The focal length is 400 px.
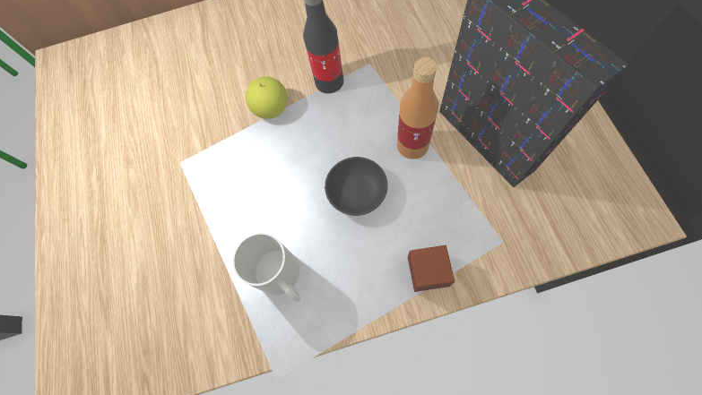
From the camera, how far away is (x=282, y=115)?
2.634 ft

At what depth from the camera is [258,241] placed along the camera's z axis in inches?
24.93

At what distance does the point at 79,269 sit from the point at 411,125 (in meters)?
0.64

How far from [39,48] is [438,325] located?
1.37 m

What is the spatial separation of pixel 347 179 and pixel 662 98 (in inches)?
21.31

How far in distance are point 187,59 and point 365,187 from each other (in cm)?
49.7

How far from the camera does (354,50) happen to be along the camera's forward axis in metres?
0.85

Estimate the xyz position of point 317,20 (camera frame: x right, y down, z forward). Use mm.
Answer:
(-54, -288, 645)

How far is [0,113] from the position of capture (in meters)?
1.83

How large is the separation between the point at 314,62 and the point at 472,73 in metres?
0.28

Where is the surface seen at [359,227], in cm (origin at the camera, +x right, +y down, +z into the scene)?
(1.4, 5.2, 71.3)

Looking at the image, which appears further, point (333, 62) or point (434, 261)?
point (333, 62)

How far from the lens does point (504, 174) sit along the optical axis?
2.352 feet

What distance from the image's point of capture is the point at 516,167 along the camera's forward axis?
26.38 inches

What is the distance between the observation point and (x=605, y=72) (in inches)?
17.55

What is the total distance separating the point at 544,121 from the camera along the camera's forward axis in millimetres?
543

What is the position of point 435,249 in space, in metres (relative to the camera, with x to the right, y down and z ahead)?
(0.131, 0.081, 0.633)

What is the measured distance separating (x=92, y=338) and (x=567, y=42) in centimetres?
83.0

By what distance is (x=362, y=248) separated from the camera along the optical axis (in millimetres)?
700
